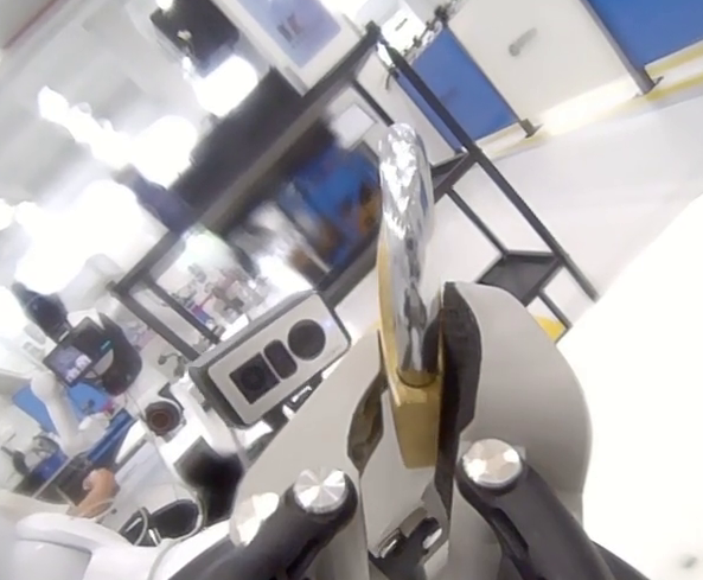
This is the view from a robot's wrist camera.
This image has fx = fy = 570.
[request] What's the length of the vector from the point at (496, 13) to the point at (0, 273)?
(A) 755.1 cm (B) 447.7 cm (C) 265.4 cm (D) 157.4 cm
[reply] B
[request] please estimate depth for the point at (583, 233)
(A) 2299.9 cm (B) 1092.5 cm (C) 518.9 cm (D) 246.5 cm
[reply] D
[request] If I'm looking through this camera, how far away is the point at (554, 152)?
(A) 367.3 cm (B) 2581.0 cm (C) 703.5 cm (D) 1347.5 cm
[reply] A
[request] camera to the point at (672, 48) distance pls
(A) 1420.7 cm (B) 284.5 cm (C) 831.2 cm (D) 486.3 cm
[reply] B
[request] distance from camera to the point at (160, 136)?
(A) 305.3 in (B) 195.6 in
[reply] B
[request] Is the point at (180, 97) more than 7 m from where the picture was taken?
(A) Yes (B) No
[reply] B
